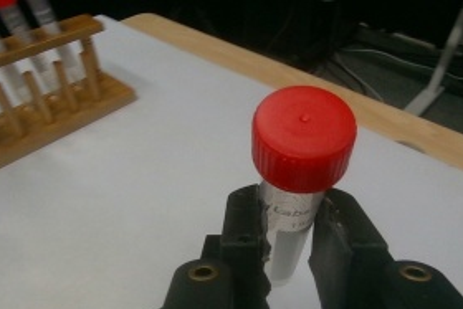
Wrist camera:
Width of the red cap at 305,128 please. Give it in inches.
0.8 in
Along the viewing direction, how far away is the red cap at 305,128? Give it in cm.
7.3 cm
